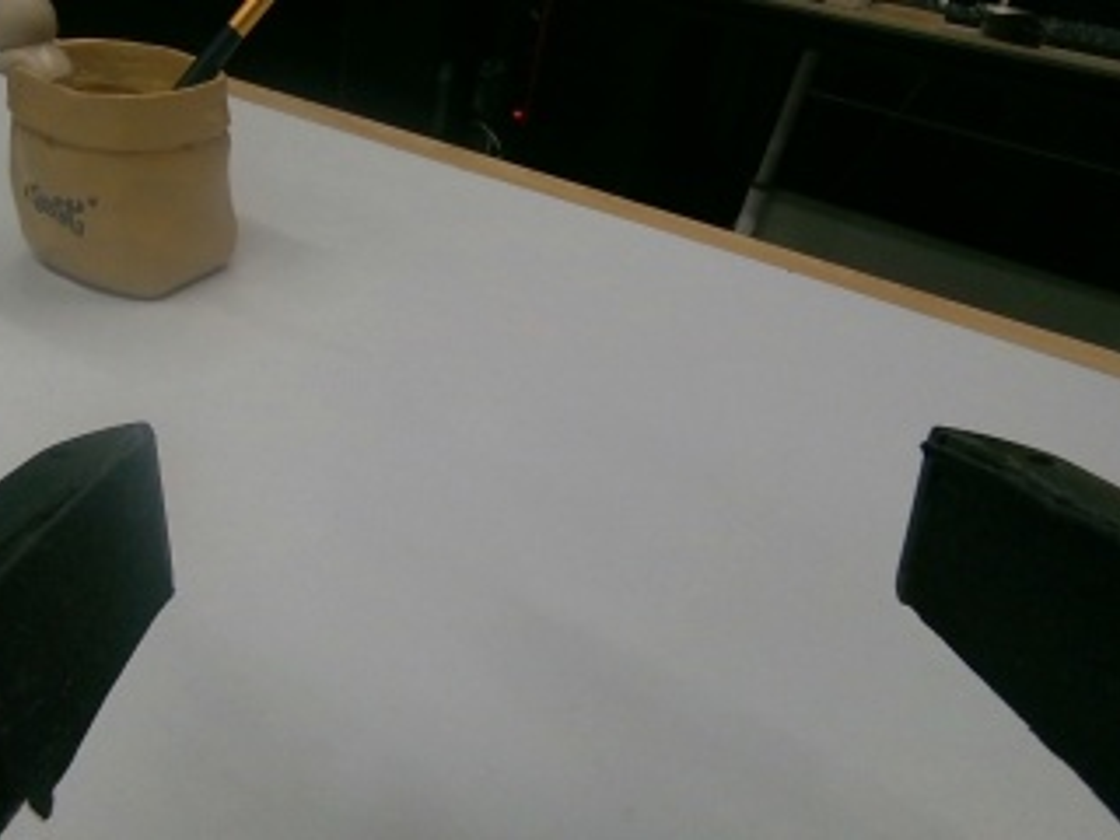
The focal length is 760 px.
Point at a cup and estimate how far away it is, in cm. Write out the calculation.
Position in the image: (124, 197)
Edges: (11, 172), (224, 163)
Apparent span = √((224 - 11)² + (172 - 163)²) = 213 px
Actual span ≈ 7.8 cm
Depth = focal length × actual span / apparent span = 760 × 7.8 / 213 = 27.8 cm
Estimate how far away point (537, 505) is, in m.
0.23
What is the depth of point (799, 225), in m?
1.59
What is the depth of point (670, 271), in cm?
38.0
